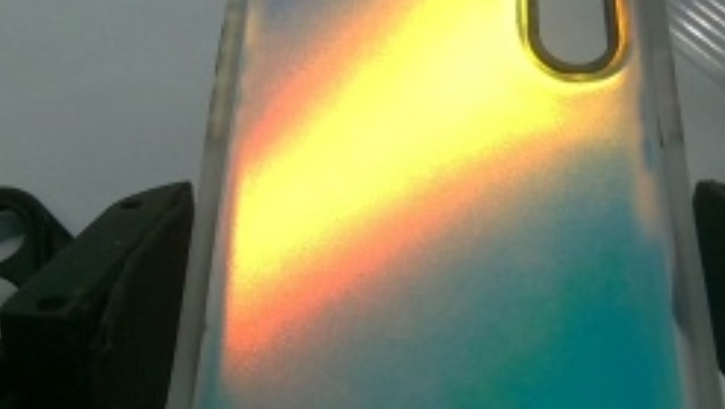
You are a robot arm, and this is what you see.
Measured from the camera, the spot at pixel (210, 401) is 8 centimeters away.
The nearer to the camera, of the spot at pixel (702, 10) and the spot at pixel (617, 395), is the spot at pixel (617, 395).
The distance from the spot at pixel (307, 295) to the spot at pixel (617, 395) is 4 centimeters.
